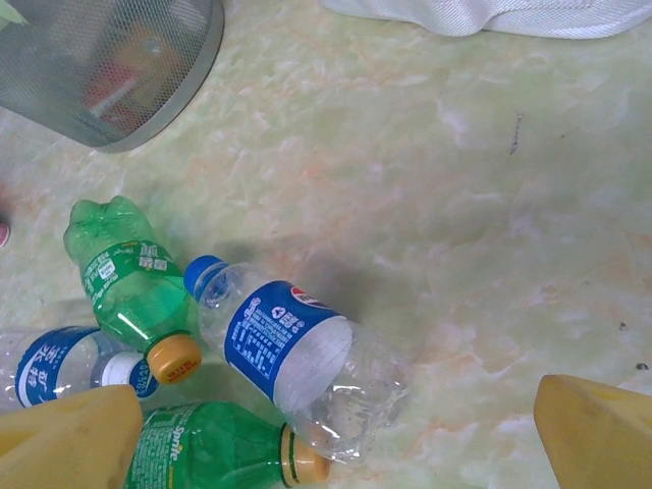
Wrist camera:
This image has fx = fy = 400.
If I tell a helper to swap the blue-capped bottle at (336, 381) with the green bottle at (132, 280), in which direction would they carry the green bottle at (132, 280) across the image, left or right? Right
If the blue-capped bottle at (336, 381) drifted to the right in the image, would it gain clearance from the green bottle at (132, 280)? Yes
